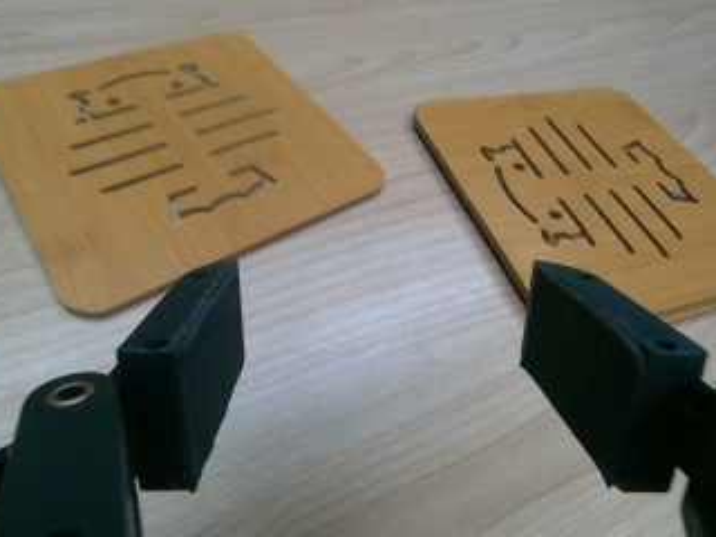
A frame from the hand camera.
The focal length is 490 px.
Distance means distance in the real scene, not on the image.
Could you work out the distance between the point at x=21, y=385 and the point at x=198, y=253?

My estimate is 69 mm.

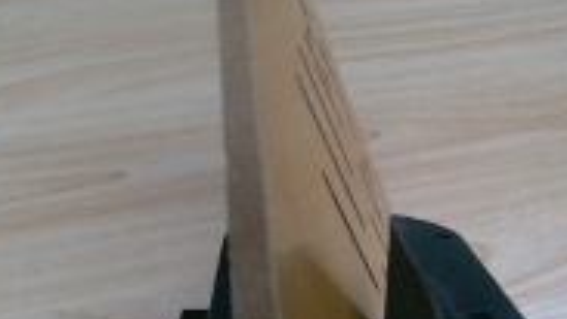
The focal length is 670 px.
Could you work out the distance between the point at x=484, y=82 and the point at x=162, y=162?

My estimate is 138 mm.

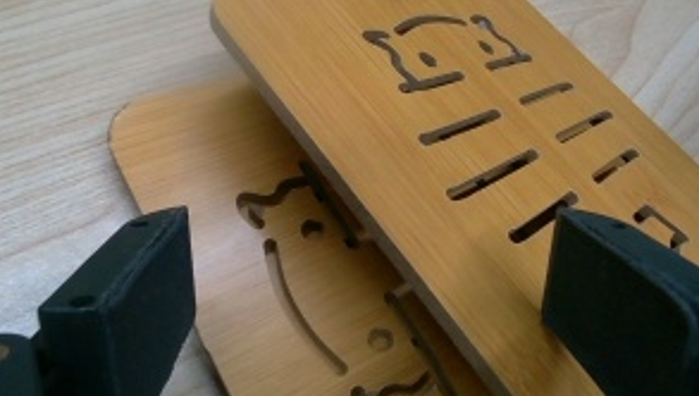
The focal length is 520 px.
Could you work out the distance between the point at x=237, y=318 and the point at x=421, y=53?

My estimate is 88 mm.

